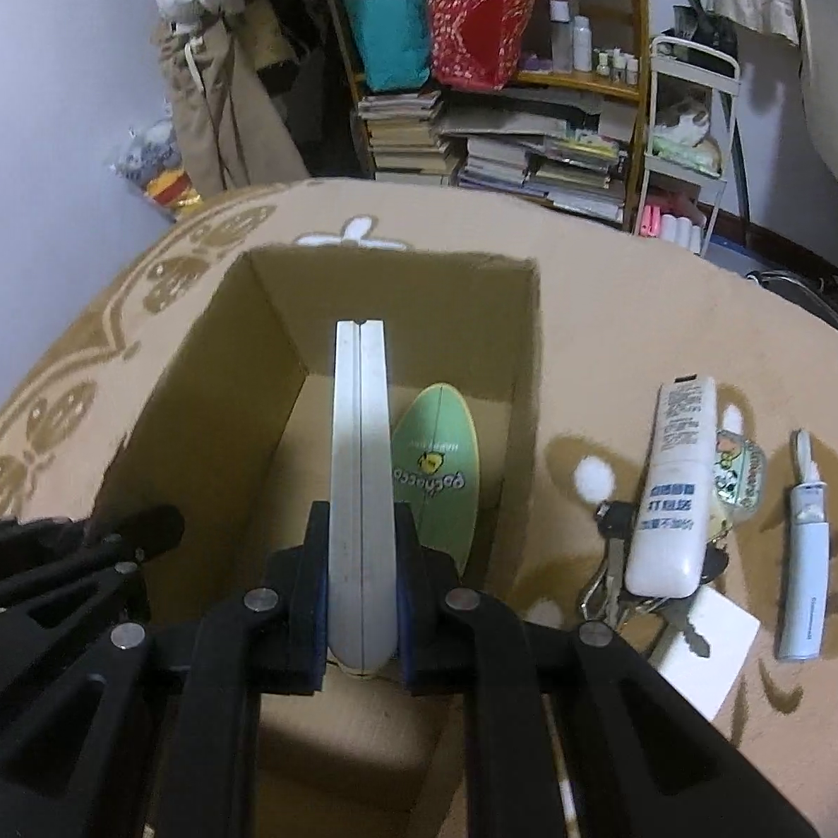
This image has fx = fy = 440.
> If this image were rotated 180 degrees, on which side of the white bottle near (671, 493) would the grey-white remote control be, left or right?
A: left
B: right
B: right
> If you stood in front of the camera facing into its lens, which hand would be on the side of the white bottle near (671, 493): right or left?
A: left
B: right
A: left
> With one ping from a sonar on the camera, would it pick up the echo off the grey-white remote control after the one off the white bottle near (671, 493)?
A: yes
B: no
B: no
